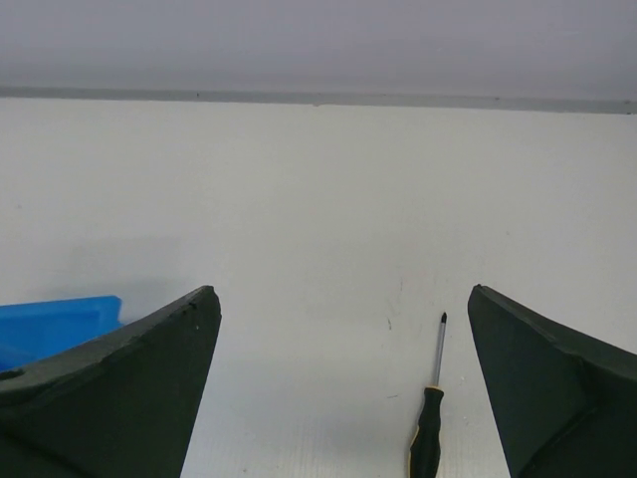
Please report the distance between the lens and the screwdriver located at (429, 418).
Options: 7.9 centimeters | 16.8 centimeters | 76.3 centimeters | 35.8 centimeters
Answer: 35.8 centimeters
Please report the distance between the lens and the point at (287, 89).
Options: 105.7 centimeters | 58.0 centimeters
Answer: 58.0 centimeters
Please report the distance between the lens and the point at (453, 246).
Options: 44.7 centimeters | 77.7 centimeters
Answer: 44.7 centimeters
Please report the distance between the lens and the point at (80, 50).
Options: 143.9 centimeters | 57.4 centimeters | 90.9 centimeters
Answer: 57.4 centimeters
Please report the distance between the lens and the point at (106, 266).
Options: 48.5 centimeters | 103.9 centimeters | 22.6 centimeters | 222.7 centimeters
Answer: 48.5 centimeters
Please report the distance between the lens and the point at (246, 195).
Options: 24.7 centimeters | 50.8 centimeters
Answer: 50.8 centimeters
